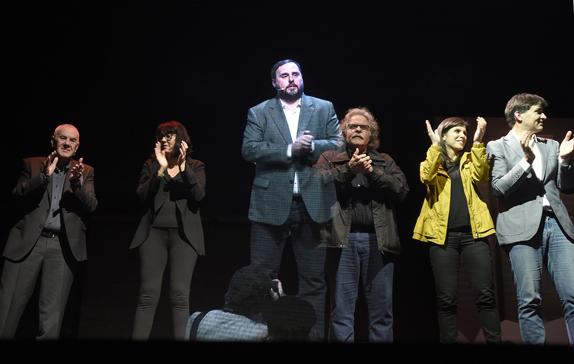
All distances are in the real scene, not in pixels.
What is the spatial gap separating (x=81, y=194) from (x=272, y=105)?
56.1 inches

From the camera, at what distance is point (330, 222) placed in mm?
2982

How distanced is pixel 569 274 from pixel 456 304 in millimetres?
714

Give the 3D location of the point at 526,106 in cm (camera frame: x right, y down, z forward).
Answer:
(164, -52, 322)

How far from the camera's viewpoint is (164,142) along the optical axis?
3277 millimetres

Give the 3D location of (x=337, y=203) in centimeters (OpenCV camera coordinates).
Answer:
(32, 14, 300)

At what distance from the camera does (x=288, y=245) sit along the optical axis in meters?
3.04

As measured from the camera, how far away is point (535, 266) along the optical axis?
2.85m

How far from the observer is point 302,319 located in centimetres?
293

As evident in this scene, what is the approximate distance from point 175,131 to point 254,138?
1.86ft

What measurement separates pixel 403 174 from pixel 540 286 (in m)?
1.05

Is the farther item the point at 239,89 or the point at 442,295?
the point at 239,89

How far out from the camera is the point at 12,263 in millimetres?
3148

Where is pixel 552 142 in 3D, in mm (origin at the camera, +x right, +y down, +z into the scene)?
(1782, -266, 3158)

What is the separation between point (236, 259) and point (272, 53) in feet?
4.95

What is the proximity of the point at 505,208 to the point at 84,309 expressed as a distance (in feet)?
9.31

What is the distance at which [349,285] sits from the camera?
9.33 ft

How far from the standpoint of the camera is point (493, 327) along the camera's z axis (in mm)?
2750

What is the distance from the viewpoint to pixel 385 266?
9.36 ft
